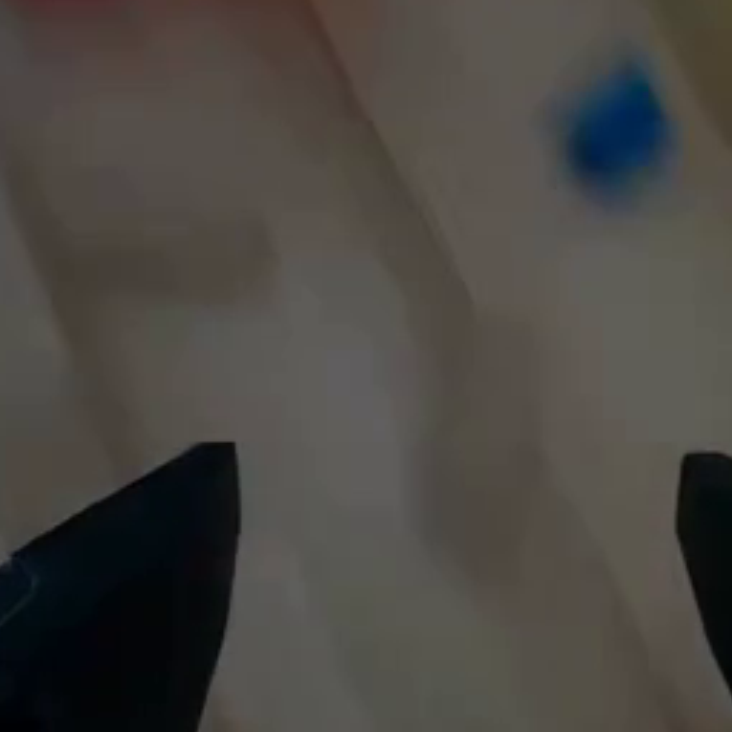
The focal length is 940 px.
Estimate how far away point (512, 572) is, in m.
0.31
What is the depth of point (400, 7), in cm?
36.4
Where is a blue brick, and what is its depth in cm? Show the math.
Pixel: (615, 122)
Endpoints: (571, 174), (661, 95)
Size in the image = sqrt((661 - 571)**2 + (174 - 95)**2) = 120 px
True size ~ 4.0 cm
Depth = focal length * true size / size in the image = 940 * 4.0 / 120 = 31.3 cm
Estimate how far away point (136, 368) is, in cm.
33.8
